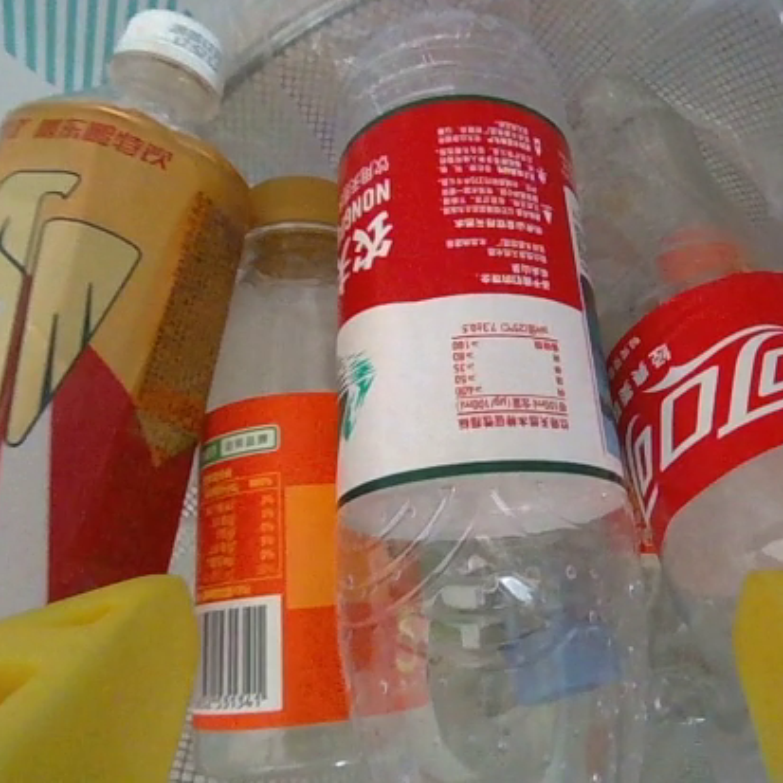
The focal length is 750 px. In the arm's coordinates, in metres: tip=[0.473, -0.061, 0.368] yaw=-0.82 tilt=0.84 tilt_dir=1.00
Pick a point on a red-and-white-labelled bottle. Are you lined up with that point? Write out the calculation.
Red-and-white-labelled bottle: pixel (459, 308)
Spot straight below the gripper: (531, 606)
Offset right in the picture ≈ -0.010 m
Offset up in the picture ≈ 0.056 m
Picture right, in the arm's axes = (cos(yaw), sin(yaw)) = (cos(-0.82), sin(-0.82)) = (0.682, -0.731)
Picture up, in the arm's axes = (-sin(yaw), cos(yaw)) = (0.731, 0.682)
Move = offset right × picture right + offset up × picture up = -0.010 × (0.682, -0.731) + 0.056 × (0.731, 0.682) = (0.034, 0.046) m
Target = tip + move = (0.473, -0.061) + (0.034, 0.046) = (0.507, -0.015) m
Distance to move = √(0.034² + 0.046²) = 0.057 m
Lined up (within 0.02 m)? 0.057 ≥ 0.02, so no
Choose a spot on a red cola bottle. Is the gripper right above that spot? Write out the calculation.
Red cola bottle: pixel (763, 425)
Spot straight below the gripper: (531, 606)
Offset right in the picture ≈ 0.045 m
Offset up in the picture ≈ 0.032 m
Picture right, in the arm's axes = (cos(yaw), sin(yaw)) = (cos(-0.82), sin(-0.82)) = (0.682, -0.731)
Picture up, in the arm's axes = (-sin(yaw), cos(yaw)) = (0.731, 0.682)
Move = offset right × picture right + offset up × picture up = 0.045 × (0.682, -0.731) + 0.032 × (0.731, 0.682) = (0.054, -0.011) m
Target = tip + move = (0.473, -0.061) + (0.054, -0.011) = (0.527, -0.072) m
Distance to move = √(0.054² + (-0.011)²) = 0.055 m
Lined up (within 0.02 m)? 0.055 ≥ 0.02, so no
